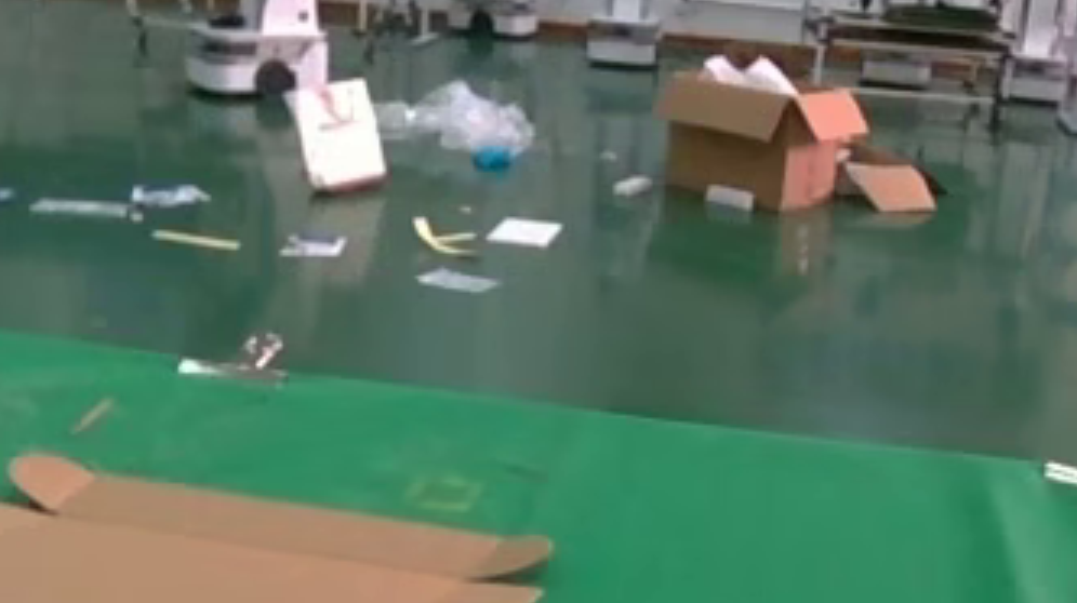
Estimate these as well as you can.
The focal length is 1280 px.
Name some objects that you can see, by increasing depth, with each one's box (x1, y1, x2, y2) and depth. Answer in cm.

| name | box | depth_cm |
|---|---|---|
| metal binder clip | [178, 334, 285, 383] | 92.8 |
| open cardboard box | [655, 75, 866, 211] | 445.0 |
| clear plastic bag | [376, 81, 535, 159] | 518.6 |

